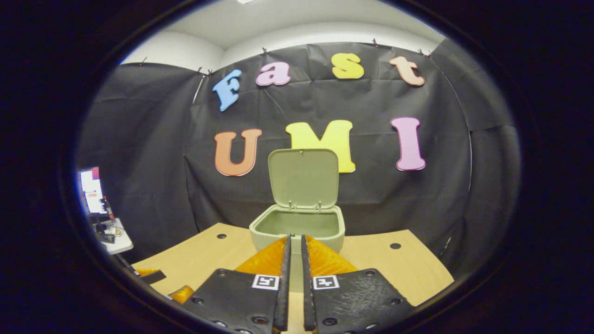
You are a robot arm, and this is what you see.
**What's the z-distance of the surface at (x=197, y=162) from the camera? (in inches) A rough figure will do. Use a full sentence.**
The z-distance from the camera to the surface at (x=197, y=162) is 32 inches.

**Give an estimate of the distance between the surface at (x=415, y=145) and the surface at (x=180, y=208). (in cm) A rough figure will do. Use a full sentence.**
The direct distance between the surface at (x=415, y=145) and the surface at (x=180, y=208) works out to 149 centimeters.

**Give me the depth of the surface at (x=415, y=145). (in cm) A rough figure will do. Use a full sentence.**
In camera coordinates, the surface at (x=415, y=145) has a depth of 56 centimeters.

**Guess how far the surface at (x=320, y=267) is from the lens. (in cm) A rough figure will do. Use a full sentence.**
The distance from the camera to the surface at (x=320, y=267) is 9 centimeters.

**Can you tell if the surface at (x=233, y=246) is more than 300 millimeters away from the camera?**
yes

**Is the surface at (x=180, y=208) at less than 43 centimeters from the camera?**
no

